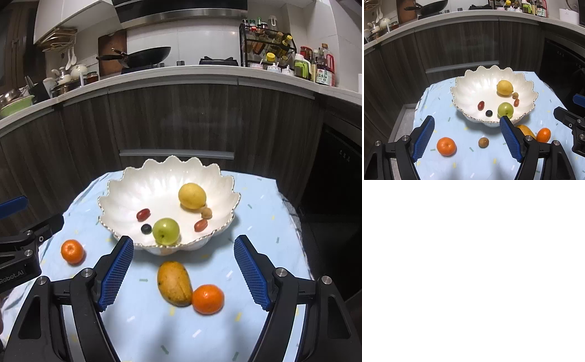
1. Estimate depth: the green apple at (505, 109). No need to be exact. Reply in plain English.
Along the camera's viewing axis, the green apple at (505, 109) is 280 mm out.
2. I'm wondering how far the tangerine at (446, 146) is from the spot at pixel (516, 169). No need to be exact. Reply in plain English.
The straight-line distance between the spot at pixel (516, 169) and the tangerine at (446, 146) is 176 mm.
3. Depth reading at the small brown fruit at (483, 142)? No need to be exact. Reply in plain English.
The small brown fruit at (483, 142) is at a depth of 232 mm.
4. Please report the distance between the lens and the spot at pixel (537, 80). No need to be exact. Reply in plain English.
The depth of the spot at pixel (537, 80) is 439 mm.
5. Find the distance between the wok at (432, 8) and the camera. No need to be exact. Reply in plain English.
Relative to the camera, the wok at (432, 8) sits at a depth of 628 mm.
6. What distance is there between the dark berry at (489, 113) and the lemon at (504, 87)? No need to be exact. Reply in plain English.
distance from the dark berry at (489, 113) to the lemon at (504, 87) is roughly 107 mm
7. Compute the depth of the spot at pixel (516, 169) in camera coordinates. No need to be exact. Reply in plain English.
The camera sees the spot at pixel (516, 169) at a depth of 181 mm.
